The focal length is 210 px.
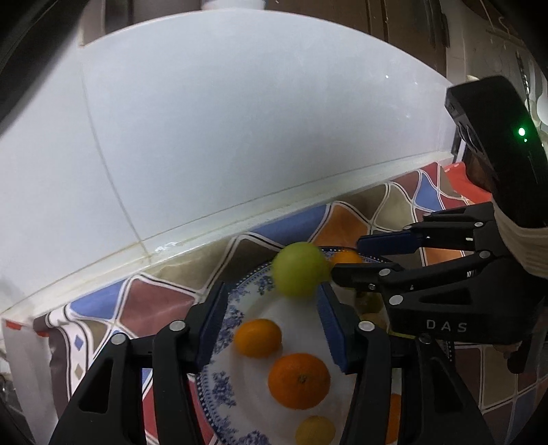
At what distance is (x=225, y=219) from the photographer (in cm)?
20.4

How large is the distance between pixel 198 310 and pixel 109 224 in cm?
13.4

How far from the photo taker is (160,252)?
18.1cm

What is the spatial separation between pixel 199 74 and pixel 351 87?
0.161 meters

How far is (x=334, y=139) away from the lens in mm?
215

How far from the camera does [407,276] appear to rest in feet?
0.309

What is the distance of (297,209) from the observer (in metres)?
0.223

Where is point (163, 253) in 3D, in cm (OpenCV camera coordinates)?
(-10.2, 2.0, 18.0)

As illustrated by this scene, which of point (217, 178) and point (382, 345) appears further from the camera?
point (217, 178)

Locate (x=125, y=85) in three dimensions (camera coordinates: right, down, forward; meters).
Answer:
(-0.104, -0.105, 0.094)

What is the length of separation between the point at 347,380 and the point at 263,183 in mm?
194

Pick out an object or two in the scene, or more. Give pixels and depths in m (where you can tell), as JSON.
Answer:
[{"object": "blue-patterned white plate", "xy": [226, 329]}, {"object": "white tiled wall", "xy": [240, 137], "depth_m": 0.166}, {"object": "green apple", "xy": [300, 269], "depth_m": 0.151}]

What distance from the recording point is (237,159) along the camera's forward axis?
0.178m

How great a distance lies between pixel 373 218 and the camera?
0.842 ft

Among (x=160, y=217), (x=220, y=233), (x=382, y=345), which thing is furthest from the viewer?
(x=220, y=233)

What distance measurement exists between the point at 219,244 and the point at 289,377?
0.129 m

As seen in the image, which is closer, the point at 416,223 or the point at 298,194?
the point at 416,223

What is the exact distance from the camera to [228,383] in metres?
0.124
